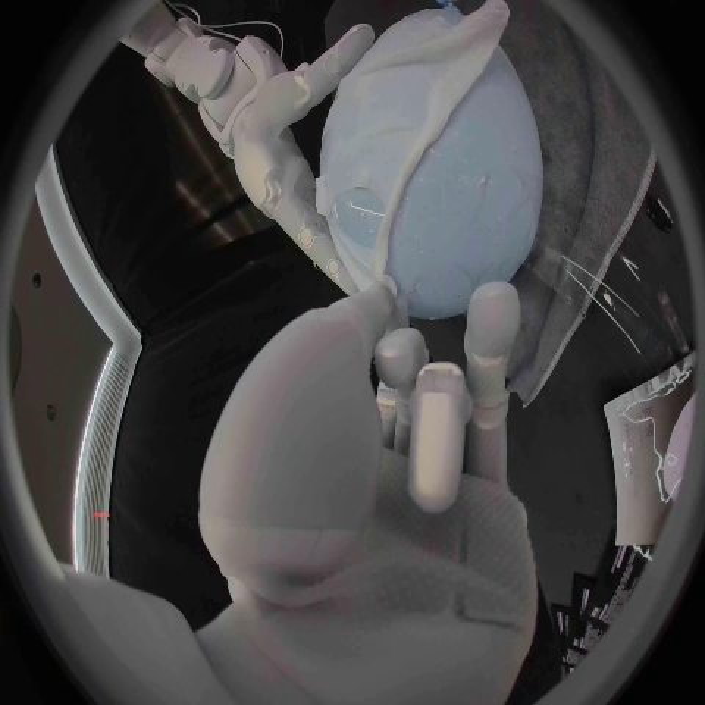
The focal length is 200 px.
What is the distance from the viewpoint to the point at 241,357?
0.773 m

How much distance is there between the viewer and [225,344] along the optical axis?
0.820 meters

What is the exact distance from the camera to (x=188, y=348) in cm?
84.5

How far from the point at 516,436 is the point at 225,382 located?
0.914 metres

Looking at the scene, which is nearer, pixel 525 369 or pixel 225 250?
pixel 525 369

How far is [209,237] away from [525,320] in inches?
52.66

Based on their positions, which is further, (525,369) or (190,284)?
(190,284)

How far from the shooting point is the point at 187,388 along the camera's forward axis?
0.734 m

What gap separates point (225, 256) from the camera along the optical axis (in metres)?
1.004

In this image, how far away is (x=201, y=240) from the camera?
34.21 inches

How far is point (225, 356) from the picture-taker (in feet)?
2.593

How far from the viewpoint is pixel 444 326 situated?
0.949 ft

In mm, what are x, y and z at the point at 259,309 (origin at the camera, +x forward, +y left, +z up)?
(893, 467, 169)

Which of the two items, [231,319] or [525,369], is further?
[231,319]

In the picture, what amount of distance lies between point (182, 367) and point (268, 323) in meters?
0.520

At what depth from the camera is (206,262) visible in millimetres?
957

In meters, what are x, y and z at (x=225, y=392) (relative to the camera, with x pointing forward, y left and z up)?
(0.703, 0.528, -0.130)

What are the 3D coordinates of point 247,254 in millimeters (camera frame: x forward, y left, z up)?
(1070, 667, 482)

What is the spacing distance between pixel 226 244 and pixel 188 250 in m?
0.236

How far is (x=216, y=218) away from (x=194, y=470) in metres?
1.002

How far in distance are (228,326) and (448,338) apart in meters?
0.972
